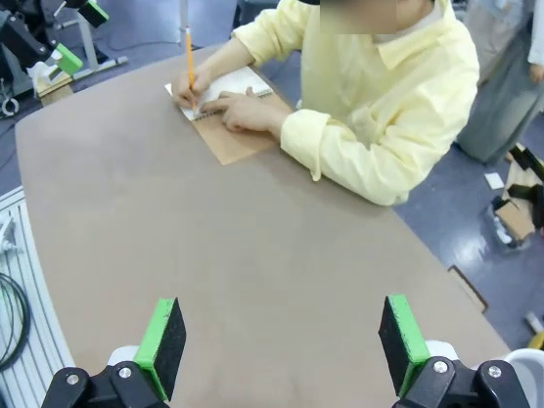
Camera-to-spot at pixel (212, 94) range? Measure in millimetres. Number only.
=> 759
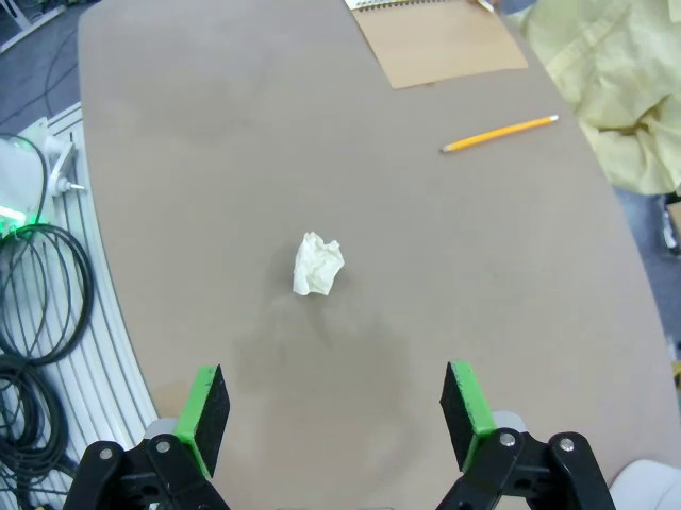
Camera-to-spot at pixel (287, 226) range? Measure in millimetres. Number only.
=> 378
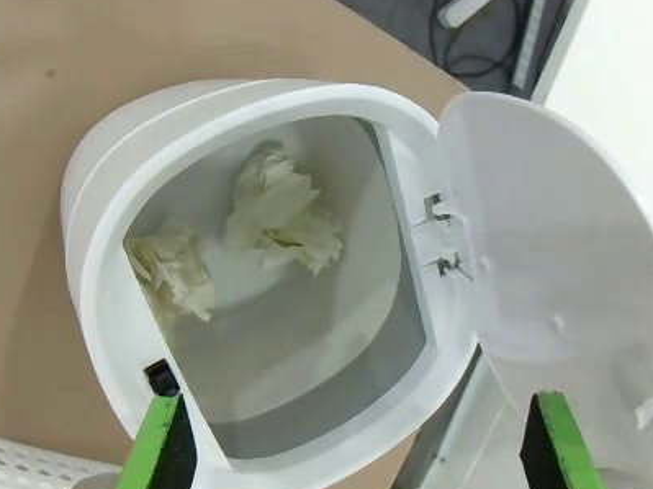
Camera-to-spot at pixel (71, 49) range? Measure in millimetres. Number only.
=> 245
